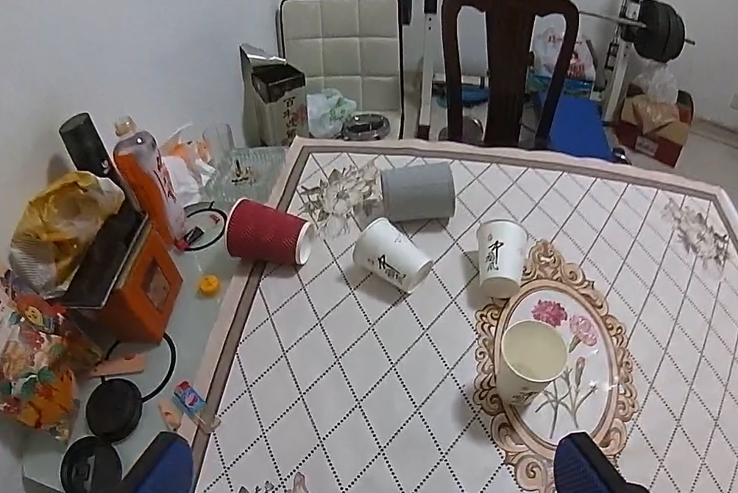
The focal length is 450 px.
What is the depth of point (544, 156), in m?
0.774
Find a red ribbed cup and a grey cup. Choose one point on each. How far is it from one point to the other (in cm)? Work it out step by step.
Red ribbed cup: pixel (267, 230), depth ≈ 59.5 cm
Grey cup: pixel (417, 192), depth ≈ 62.9 cm
Offset in the image plane ≈ 21.4 cm
Depth offset = 62.9 − 59.5 = 3.4 cm
Distance = √(offset in the image plane² + depth offset²) = √(21.4² + 3.4²) = 21.7 cm
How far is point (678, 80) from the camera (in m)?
1.994
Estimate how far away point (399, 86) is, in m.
1.387
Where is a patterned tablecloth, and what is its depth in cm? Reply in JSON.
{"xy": [368, 395], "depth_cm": 51.8}
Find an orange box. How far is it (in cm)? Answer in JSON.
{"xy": [139, 285], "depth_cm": 51.9}
